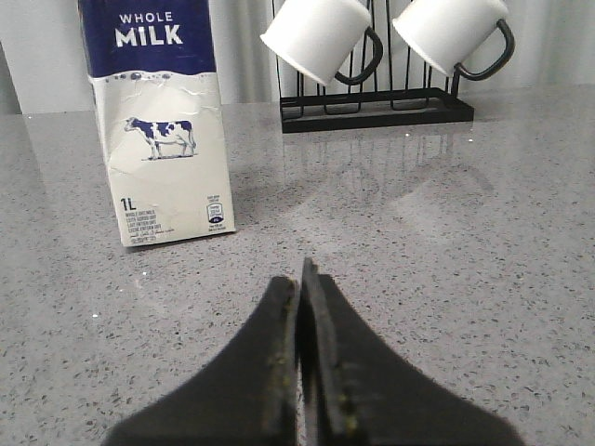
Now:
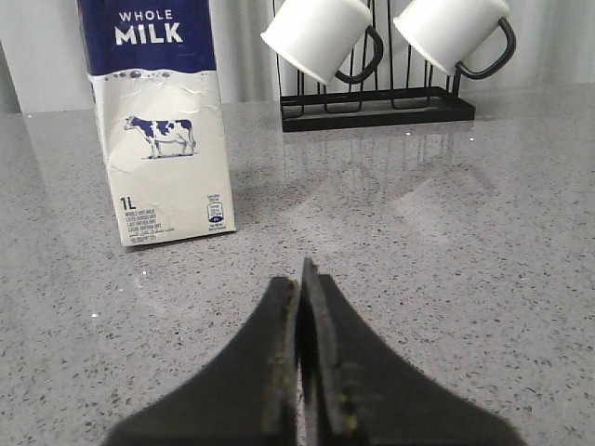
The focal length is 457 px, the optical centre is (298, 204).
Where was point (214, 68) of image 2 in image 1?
[214, 69]
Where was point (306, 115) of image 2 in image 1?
[305, 116]
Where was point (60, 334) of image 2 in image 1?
[61, 334]
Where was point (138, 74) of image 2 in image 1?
[139, 76]
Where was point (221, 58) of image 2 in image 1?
[221, 59]
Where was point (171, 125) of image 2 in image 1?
[171, 127]
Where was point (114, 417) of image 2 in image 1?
[115, 416]
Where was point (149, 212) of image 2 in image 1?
[149, 213]
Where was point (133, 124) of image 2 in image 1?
[133, 125]
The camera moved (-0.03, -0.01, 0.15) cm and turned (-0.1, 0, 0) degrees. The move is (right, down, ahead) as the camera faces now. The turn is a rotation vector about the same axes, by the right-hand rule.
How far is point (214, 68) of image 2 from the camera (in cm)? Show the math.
Match in image 1: (214, 69)
Lens distortion: small
Without the rotation = (214, 69) rotated by (0.1, 0, 0) degrees = (214, 68)
Disparity in x = 214 - 214 = 0 px, too small to triangulate
Depth ≈ 27.1 cm
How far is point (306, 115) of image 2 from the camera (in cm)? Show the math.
Match in image 1: (305, 116)
Lens distortion: small
Without the rotation = (305, 116) rotated by (0.1, 0, 0) degrees = (305, 115)
Disparity in x = 305 - 306 = -1 px, too small to triangulate
Depth ≈ 56.2 cm
